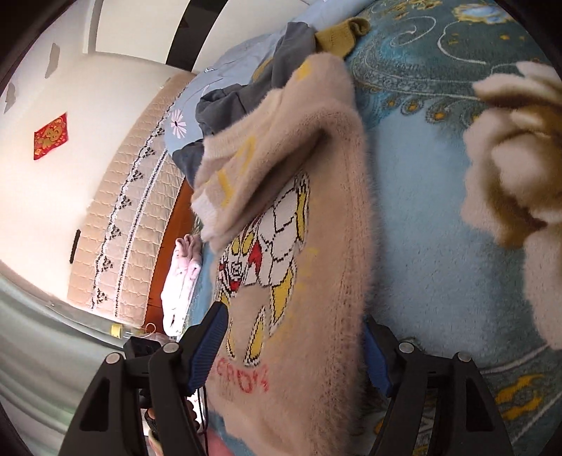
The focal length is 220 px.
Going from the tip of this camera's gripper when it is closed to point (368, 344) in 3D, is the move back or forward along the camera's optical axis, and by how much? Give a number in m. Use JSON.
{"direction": "back", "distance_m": 0.041}

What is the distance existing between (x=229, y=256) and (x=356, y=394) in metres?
0.24

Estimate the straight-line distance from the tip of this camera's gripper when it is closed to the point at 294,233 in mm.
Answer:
71

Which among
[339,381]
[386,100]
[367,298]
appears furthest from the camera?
[386,100]

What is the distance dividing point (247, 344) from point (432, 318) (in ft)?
0.54

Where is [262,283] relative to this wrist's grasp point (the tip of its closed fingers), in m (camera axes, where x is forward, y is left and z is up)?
(0.071, 0.022, 0.003)

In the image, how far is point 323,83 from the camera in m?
0.14

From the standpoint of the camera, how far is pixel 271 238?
211 millimetres

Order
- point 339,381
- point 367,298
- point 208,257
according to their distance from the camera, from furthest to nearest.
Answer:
point 208,257
point 367,298
point 339,381

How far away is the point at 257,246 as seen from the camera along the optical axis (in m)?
0.23

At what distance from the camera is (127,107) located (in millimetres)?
1003

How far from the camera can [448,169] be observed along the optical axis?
8.5 cm

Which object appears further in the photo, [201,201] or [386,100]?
[201,201]

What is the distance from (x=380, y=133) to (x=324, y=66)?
0.09m

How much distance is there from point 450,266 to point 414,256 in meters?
0.02

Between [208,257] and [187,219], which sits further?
[187,219]

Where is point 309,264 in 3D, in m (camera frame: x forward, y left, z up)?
(0.148, -0.017, -0.012)

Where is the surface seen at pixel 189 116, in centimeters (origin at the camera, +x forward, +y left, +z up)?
(75.8, 42.2, 57.6)

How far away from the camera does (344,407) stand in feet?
0.28

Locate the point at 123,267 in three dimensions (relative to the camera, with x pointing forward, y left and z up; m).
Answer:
(0.805, 0.759, -0.092)

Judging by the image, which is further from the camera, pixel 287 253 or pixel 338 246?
pixel 287 253

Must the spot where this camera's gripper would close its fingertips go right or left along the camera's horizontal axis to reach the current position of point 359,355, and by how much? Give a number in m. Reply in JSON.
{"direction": "right", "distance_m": 0.035}

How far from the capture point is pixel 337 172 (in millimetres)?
148

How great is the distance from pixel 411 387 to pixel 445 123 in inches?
5.46

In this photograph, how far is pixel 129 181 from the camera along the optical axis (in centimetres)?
88.2

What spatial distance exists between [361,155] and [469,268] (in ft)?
0.34
